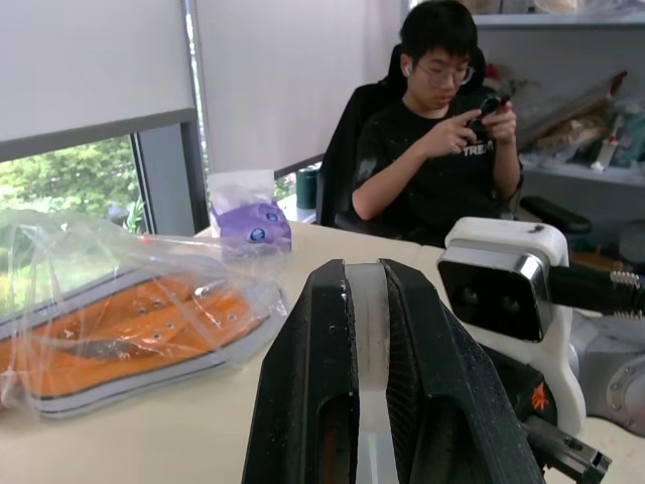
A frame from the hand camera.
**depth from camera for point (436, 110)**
1.050 m

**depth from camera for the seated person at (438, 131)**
0.920 m

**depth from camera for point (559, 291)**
0.151 m

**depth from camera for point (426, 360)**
0.063 m

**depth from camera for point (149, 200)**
1.159 m

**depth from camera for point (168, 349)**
0.388 m

